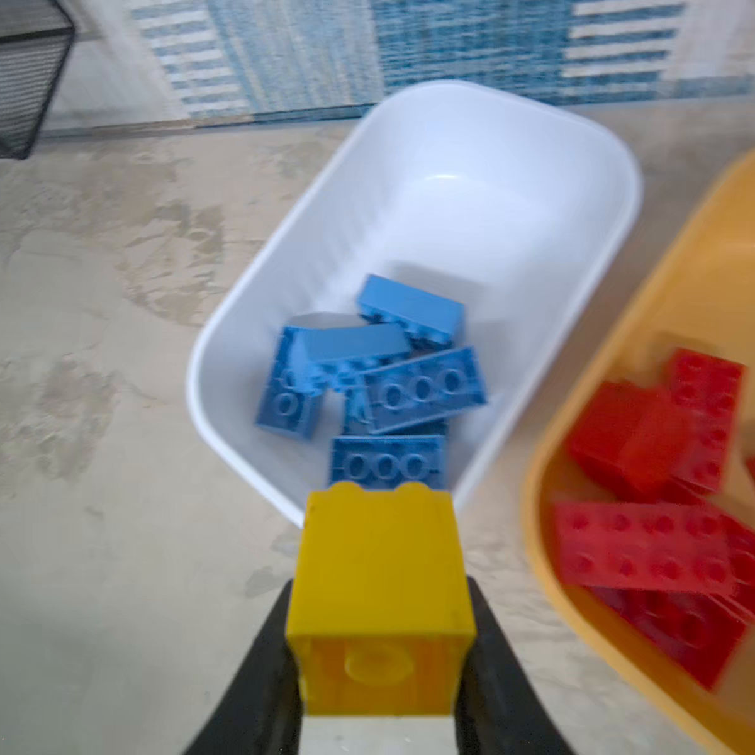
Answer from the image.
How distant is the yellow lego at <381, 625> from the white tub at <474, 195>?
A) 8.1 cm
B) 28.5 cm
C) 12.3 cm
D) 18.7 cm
B)

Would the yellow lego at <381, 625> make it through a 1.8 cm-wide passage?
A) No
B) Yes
A)

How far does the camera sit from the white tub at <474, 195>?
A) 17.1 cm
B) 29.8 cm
B)

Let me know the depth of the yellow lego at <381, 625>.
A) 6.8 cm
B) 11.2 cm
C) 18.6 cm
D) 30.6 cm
A)

